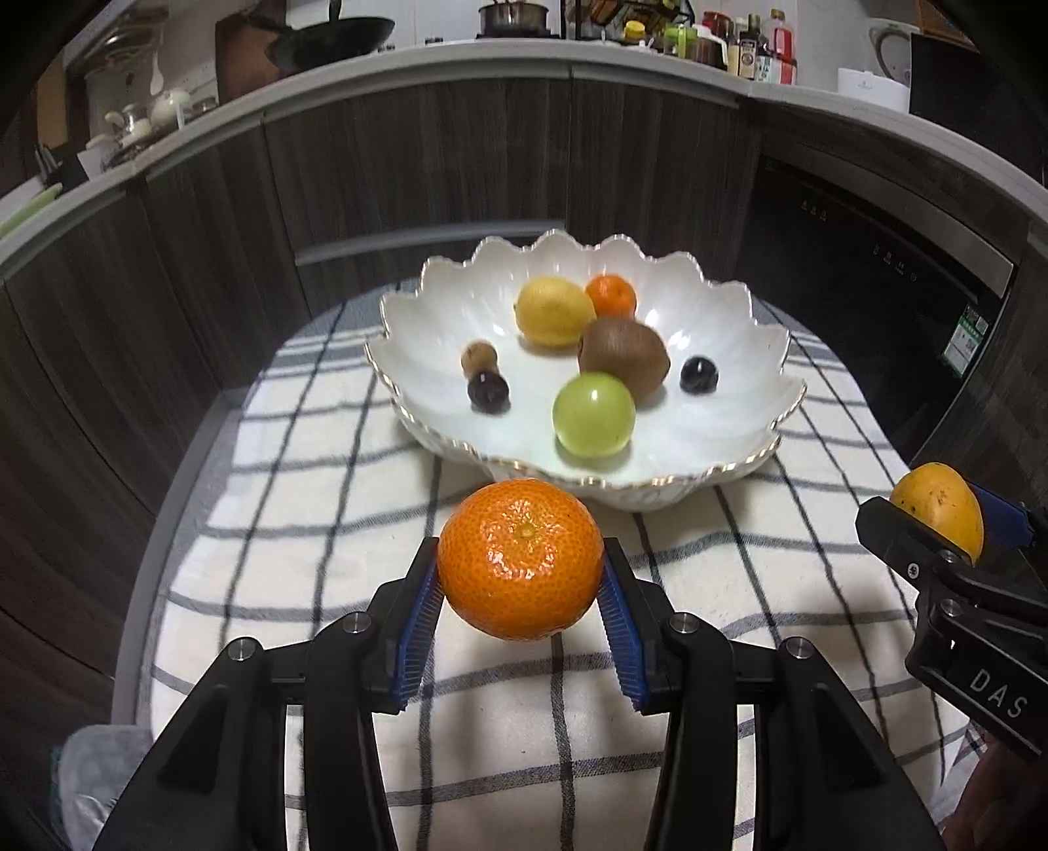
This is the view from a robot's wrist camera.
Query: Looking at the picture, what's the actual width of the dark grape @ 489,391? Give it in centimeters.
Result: Approximately 2.6 cm.
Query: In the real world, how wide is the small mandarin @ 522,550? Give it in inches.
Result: Approximately 1.7 in.
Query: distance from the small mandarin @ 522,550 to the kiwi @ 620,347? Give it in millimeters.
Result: Approximately 187 mm.
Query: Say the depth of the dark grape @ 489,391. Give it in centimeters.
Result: Approximately 25.8 cm.
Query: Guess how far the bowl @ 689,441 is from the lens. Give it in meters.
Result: Approximately 0.251 m.
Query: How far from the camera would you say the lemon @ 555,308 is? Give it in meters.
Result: Approximately 0.284 m.
